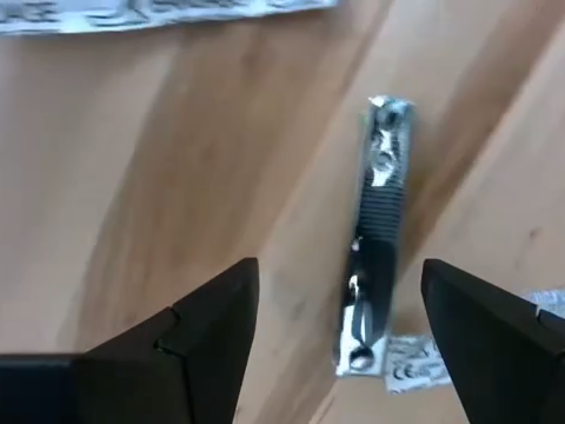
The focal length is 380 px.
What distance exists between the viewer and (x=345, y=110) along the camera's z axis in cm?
10.5

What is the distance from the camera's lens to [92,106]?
0.103 metres

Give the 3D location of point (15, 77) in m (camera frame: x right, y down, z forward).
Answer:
(-0.068, -0.034, 0.101)

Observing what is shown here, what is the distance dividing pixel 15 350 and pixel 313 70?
0.124 metres

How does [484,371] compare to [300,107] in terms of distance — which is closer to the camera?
[484,371]

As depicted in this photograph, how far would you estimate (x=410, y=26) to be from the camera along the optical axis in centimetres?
9.9

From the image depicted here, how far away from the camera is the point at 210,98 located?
0.339 ft

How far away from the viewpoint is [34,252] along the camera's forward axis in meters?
0.114

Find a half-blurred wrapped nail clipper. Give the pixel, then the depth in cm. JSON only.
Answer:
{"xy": [377, 224], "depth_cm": 10.8}

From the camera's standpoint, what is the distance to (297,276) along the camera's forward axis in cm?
11.8

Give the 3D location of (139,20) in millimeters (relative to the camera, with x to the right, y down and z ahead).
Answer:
(-35, -47, 95)

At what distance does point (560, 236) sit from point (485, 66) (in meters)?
0.061

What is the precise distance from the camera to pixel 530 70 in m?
0.102

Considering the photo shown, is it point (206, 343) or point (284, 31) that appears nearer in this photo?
point (206, 343)

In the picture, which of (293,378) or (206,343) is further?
(293,378)

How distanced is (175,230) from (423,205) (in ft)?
0.242

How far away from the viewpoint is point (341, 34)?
0.099 meters
